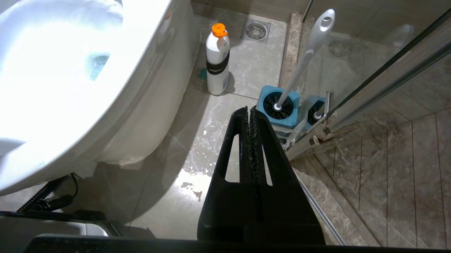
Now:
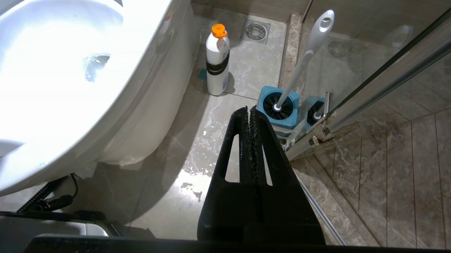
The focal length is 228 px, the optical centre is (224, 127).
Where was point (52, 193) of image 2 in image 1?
[52, 193]
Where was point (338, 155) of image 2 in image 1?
[338, 155]
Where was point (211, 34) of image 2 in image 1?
[211, 34]
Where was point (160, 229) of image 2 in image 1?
[160, 229]
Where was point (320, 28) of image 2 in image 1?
[321, 28]
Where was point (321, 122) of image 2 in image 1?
[322, 121]
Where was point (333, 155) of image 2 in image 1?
[333, 155]
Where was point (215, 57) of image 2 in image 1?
[216, 56]
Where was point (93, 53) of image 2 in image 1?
[92, 52]
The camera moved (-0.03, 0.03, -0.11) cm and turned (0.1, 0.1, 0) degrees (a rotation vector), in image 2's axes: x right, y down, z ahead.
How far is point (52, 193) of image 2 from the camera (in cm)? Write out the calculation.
In image 1: (52, 193)
Lens distortion: small
Corrected for the turn = (52, 193) rotated by (-0.1, -0.1, 0) degrees = (51, 194)
Parallax in x = 51 − 52 = -1 px, too small to triangulate
Depth by eye ≈ 61.7 cm
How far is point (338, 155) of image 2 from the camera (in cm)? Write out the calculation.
In image 1: (338, 155)
Lens distortion: small
Corrected for the turn = (338, 155) rotated by (-0.1, -0.1, 0) degrees = (338, 155)
Parallax in x = 338 − 338 = 0 px, too small to triangulate
Depth by eye ≈ 65.5 cm
